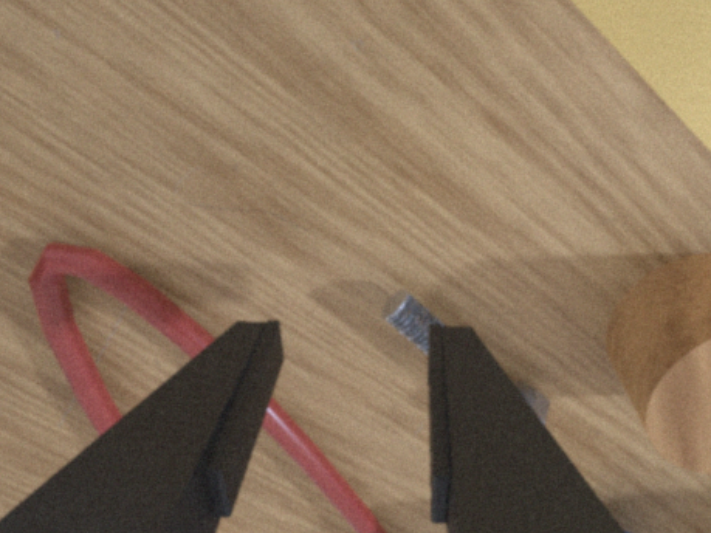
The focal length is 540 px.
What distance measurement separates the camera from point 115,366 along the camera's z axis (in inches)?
5.45

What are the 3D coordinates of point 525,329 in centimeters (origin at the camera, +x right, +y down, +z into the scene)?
(4.0, 1.5, 12.3)

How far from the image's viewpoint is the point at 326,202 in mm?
112

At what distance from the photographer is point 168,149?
109mm

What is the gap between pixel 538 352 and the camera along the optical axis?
0.126 metres

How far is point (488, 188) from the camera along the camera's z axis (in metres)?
0.107

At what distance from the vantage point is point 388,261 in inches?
4.62

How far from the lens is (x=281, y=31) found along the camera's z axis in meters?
0.096

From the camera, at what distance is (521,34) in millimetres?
92

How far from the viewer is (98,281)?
0.386 feet

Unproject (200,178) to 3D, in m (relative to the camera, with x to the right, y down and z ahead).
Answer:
(-0.031, -0.018, 0.111)
